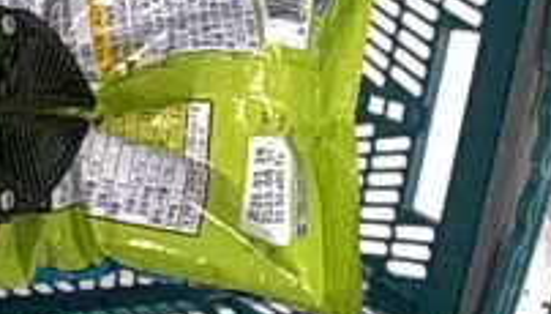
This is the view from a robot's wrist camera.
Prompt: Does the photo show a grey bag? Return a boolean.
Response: False

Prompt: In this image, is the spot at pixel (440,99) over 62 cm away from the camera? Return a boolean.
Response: False

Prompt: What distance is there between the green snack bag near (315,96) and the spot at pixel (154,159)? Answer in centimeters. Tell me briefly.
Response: About 6.8 cm apart.

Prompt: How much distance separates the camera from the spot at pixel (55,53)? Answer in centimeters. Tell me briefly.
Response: Estimated at 18.7 cm.

